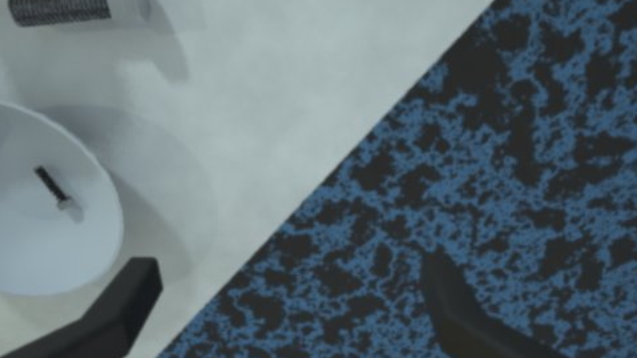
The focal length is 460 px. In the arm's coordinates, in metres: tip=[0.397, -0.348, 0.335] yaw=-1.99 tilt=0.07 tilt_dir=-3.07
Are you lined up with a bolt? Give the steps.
Bolt: at (87, 4)
Going straight down, the gripper lands at: (298, 67)
Error right in the picture ≈ -0.136 m
Error up in the picture ≈ 0.048 m
Picture right, in the arm's axes = (cos(yaw), sin(yaw)) = (cos(-1.99), sin(-1.99)) = (-0.407, -0.913)
Picture up, in the arm's axes = (-sin(yaw), cos(yaw)) = (0.913, -0.407)
Move = error right * picture right + error up * picture up = -0.136 * (-0.407, -0.913) + 0.048 * (0.913, -0.407) = (0.099, 0.105) m
Target = tip + move = (0.397, -0.348) + (0.099, 0.105) = (0.496, -0.243) m
Distance to move = sqrt(0.099^2 + 0.105^2) = 0.144 m
Lined up (within 0.02 m)? 0.144 >= 0.02, so no
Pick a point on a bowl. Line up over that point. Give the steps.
Bowl: at (20, 209)
Going straight down, the gripper lands at: (298, 67)
Error right in the picture ≈ -0.242 m
Error up in the picture ≈ -0.115 m
Picture right, in the arm's axes = (cos(yaw), sin(yaw)) = (cos(-1.99), sin(-1.99)) = (-0.407, -0.913)
Picture up, in the arm's axes = (-sin(yaw), cos(yaw)) = (0.913, -0.407)
Move = error right * picture right + error up * picture up = -0.242 * (-0.407, -0.913) + (-0.115) * (0.913, -0.407) = (-0.007, 0.268) m
Target = tip + move = (0.397, -0.348) + (-0.007, 0.268) = (0.390, -0.080) m
Distance to move = sqrt((-0.007)^2 + 0.268^2) = 0.268 m
Lined up before the move (within 0.02 m)? 0.268 >= 0.02, so no
